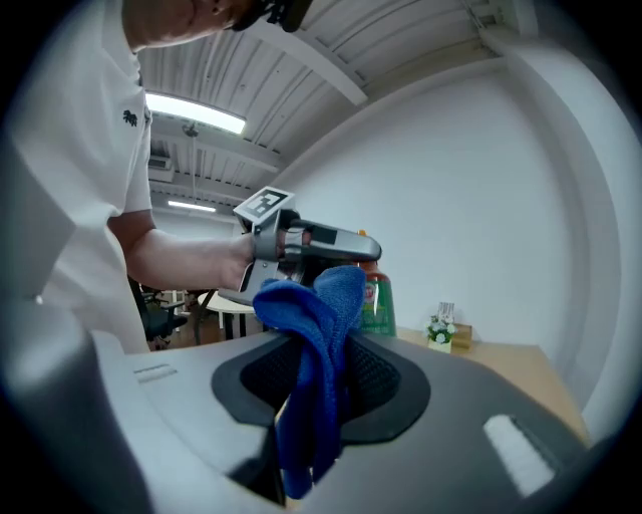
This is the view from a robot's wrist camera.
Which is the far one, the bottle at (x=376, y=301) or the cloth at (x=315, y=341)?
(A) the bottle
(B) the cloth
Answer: A
